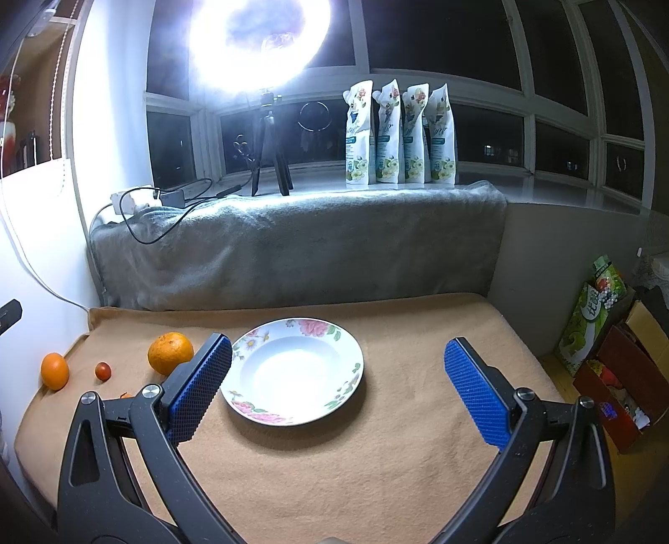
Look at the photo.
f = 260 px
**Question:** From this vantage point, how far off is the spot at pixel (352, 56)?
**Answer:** 81.8 cm

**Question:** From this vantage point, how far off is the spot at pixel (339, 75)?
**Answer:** 85.6 cm

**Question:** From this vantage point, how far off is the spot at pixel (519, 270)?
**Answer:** 40.6 cm

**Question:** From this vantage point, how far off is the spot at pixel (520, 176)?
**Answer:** 101.8 cm

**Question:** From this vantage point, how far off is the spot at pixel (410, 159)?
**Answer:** 50.5 cm

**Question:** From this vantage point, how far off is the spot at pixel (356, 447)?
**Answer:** 21.1 cm

